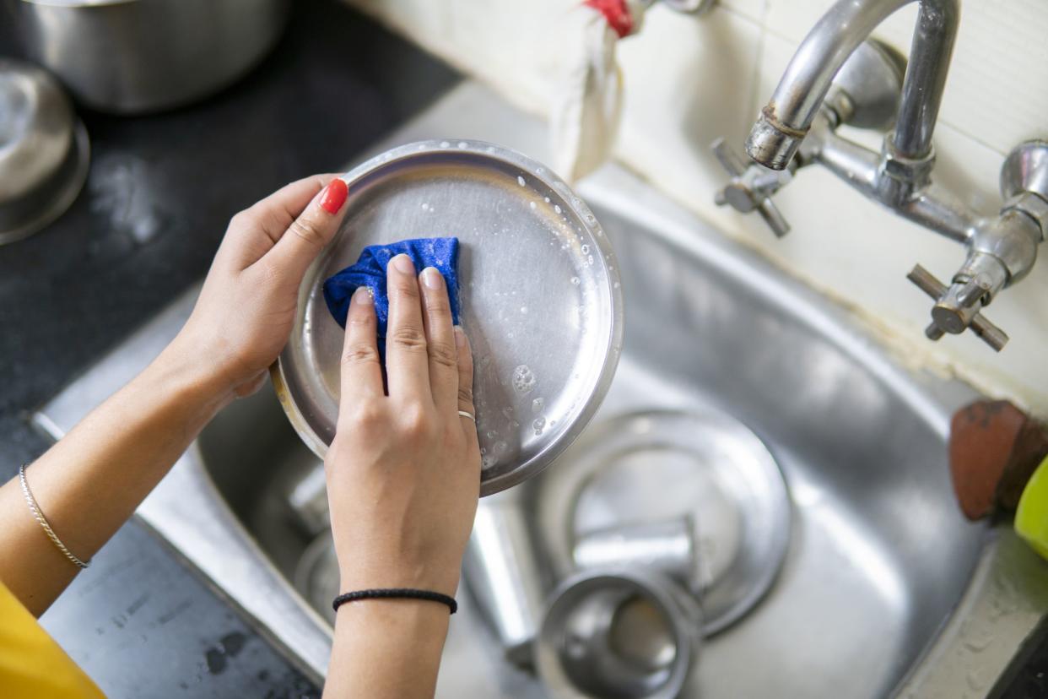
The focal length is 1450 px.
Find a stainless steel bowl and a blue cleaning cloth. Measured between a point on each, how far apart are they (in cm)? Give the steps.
Stainless steel bowl: pixel (499, 295), depth ~ 84.1 cm
Blue cleaning cloth: pixel (377, 277), depth ~ 82.6 cm
Offset across the image ~ 7.0 cm
Depth offset = 84.1 - 82.6 = 1.5 cm
Straight-line distance = sqrt(offset across the image**2 + depth offset**2) = sqrt(7.0**2 + 1.5**2) = 7.2 cm
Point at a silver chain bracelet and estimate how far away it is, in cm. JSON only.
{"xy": [44, 520], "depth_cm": 80.3}
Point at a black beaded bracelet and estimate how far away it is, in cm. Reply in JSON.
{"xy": [395, 596], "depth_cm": 72.2}
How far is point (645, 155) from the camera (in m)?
1.117
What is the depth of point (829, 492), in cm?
108.4
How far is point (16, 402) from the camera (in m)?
1.005
